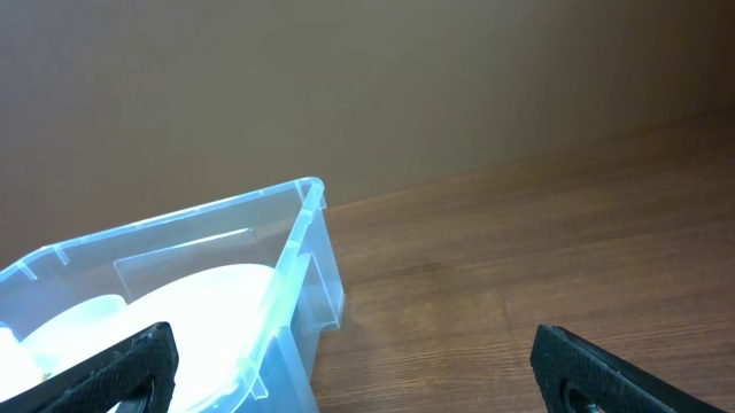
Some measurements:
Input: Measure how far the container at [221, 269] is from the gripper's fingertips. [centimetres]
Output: About 34.7 centimetres.
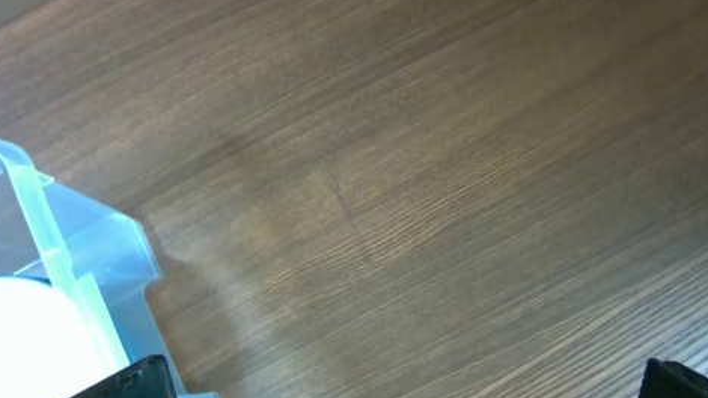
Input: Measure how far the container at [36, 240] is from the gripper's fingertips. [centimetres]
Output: About 28.4 centimetres.
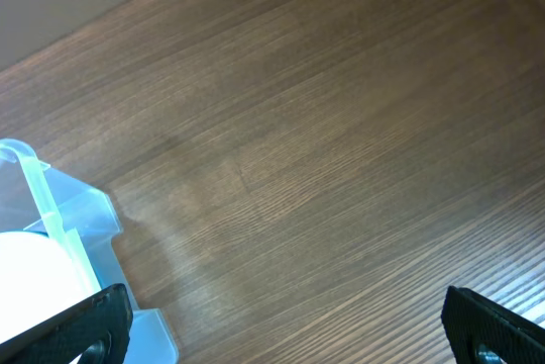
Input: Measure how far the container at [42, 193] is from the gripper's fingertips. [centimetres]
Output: About 28.6 centimetres.
